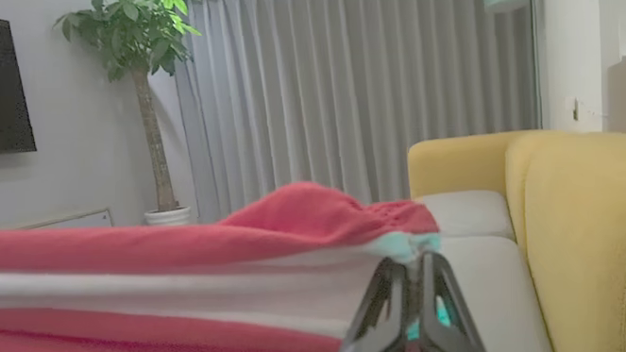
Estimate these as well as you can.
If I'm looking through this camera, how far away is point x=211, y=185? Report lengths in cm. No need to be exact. approx. 443 centimetres
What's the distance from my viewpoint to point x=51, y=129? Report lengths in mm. approx. 3170 millimetres
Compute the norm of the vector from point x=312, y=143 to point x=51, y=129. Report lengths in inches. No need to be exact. approx. 71 inches
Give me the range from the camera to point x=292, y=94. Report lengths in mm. approx. 4104 millimetres
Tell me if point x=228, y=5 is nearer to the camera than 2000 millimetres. no
